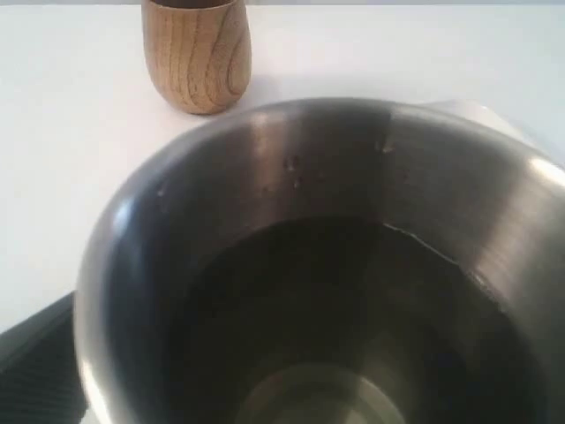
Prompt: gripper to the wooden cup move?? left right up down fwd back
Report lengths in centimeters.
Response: left 5.6, up 6.4, forward 19.8

